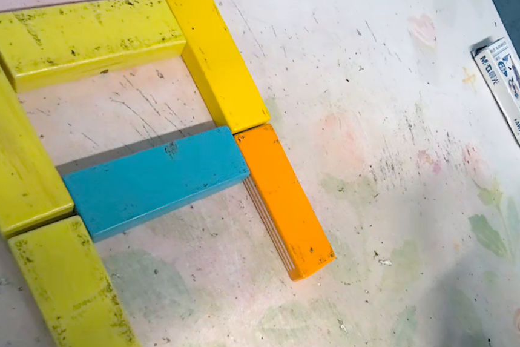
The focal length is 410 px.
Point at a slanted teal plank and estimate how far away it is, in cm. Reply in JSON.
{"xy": [125, 191], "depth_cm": 19.4}
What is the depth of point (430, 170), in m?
0.338
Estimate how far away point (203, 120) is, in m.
0.241
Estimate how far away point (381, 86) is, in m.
0.330
